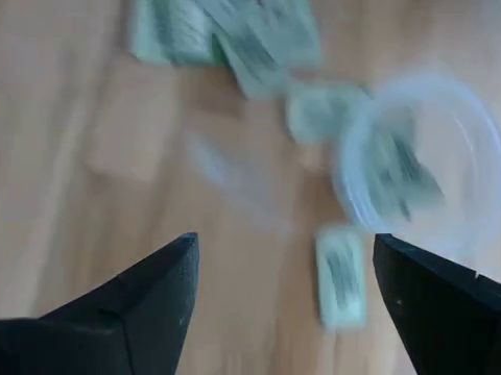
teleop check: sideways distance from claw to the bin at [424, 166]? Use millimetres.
Right: 112 millimetres
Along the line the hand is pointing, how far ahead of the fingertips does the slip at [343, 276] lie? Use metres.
0.091 metres
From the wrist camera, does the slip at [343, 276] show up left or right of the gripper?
Right
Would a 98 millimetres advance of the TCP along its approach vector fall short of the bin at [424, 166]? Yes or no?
Yes
